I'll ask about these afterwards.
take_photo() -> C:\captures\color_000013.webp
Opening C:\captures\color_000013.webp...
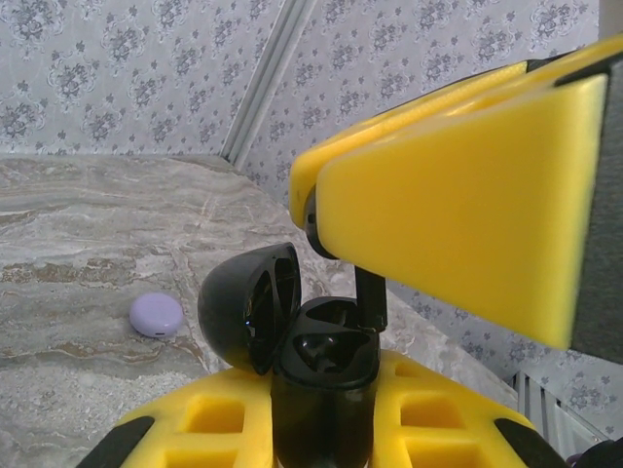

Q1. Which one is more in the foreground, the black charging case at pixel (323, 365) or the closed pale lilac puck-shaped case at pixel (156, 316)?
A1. Looks like the black charging case.

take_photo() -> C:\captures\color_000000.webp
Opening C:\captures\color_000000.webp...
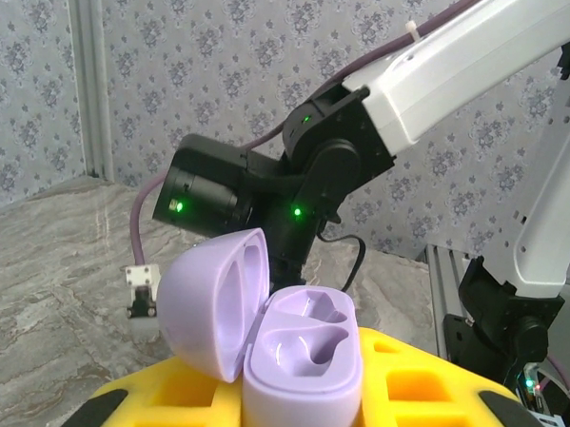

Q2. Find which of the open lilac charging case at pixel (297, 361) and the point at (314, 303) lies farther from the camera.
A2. That's the point at (314, 303).

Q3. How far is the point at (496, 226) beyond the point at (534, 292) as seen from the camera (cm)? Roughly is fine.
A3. 33 cm.

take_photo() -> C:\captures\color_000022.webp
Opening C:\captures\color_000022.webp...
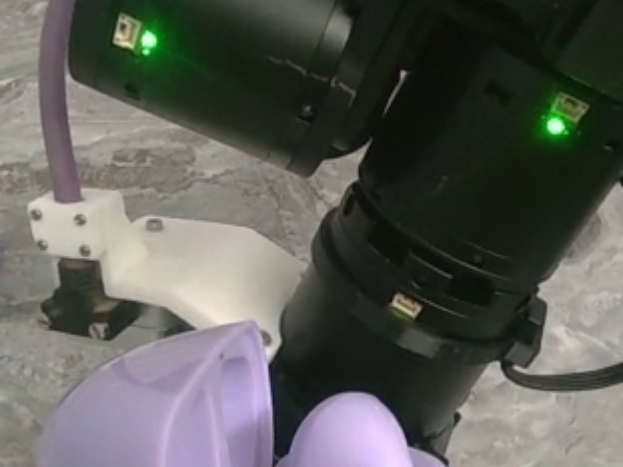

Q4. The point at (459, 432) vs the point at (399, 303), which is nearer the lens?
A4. Should be the point at (399, 303).

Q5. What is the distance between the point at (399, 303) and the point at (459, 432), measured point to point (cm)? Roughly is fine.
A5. Just about 20 cm.

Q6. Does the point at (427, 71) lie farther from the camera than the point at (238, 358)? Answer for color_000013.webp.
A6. yes

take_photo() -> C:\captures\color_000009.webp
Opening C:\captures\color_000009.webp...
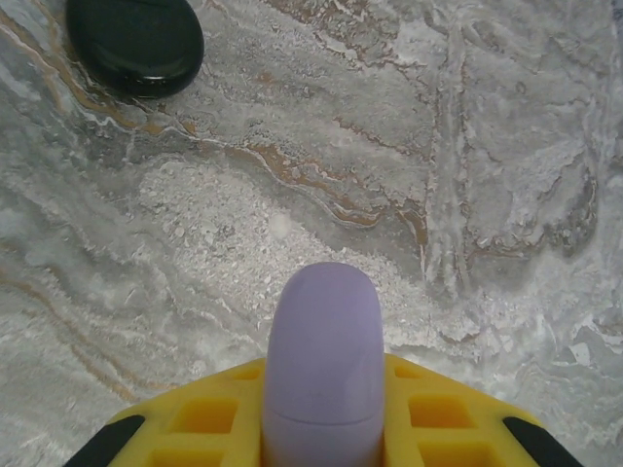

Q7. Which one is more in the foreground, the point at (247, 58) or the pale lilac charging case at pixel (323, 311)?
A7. The pale lilac charging case at pixel (323, 311), by the look of it.

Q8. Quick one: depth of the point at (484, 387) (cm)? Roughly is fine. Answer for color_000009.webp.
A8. Maybe 26 cm.

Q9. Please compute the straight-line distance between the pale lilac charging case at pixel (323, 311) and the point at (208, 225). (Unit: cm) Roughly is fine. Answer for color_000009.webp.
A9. About 12 cm.

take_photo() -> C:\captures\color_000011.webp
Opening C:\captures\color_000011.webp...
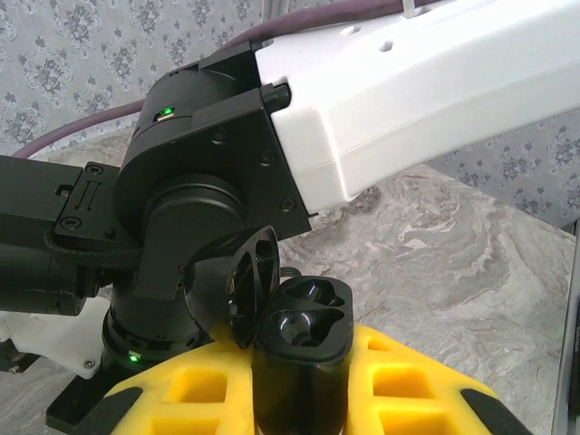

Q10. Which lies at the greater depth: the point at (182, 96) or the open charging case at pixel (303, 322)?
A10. The point at (182, 96) is more distant.

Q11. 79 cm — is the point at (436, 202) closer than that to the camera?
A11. yes

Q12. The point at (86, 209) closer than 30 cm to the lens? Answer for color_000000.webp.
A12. no

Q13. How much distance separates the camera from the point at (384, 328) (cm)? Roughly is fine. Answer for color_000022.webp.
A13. Estimated at 19 cm.

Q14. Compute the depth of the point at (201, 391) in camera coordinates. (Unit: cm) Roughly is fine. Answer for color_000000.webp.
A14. 7 cm, roughly.

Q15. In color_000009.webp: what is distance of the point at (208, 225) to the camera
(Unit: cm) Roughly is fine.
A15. 17 cm from the camera.

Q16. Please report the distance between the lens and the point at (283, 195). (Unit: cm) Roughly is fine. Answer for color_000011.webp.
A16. The depth is 13 cm.

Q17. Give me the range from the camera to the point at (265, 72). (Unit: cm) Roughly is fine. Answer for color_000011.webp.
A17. About 13 cm.

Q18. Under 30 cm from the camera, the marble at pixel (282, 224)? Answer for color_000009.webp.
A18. yes

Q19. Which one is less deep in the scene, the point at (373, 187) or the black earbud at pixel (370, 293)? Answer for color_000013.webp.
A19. I'd say the point at (373, 187).

